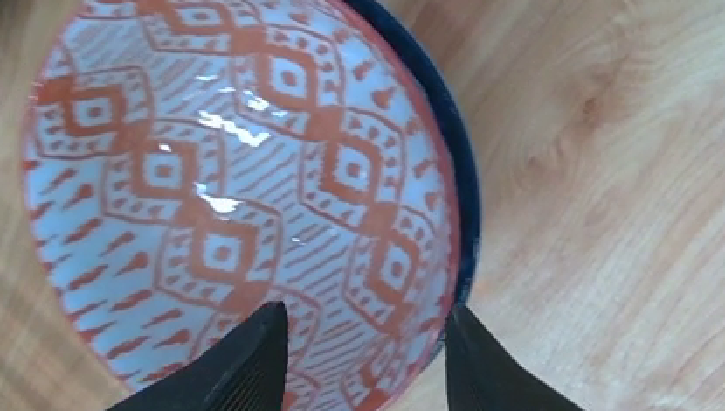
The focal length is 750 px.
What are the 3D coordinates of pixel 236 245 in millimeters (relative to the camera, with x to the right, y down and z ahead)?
(-34, 11, 205)

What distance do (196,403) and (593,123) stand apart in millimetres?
151

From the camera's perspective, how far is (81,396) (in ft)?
1.007

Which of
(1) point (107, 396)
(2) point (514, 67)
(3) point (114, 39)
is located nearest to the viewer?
(3) point (114, 39)

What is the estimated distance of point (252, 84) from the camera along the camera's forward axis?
0.197 m

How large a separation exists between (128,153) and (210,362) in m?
0.108

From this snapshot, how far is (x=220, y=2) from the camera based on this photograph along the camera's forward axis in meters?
0.180

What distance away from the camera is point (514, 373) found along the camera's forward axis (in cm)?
10.3

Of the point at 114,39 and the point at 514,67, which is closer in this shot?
the point at 114,39

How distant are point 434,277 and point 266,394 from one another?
0.067 metres

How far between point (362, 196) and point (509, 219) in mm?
54

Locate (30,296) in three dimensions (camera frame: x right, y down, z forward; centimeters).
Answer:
(-13.2, 3.6, 30.3)

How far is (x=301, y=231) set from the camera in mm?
201

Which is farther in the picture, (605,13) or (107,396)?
(107,396)

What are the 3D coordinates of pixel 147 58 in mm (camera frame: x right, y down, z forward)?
(-54, -37, 193)

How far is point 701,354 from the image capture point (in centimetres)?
21.1

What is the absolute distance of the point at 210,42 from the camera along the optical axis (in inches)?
7.51

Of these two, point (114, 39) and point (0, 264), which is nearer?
point (114, 39)

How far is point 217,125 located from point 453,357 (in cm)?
11.0

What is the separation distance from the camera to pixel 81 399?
1.009ft

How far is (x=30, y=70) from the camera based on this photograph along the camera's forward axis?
0.276 meters

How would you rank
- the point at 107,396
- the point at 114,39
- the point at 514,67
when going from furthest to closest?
1. the point at 107,396
2. the point at 514,67
3. the point at 114,39

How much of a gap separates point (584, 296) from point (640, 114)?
5.6 cm
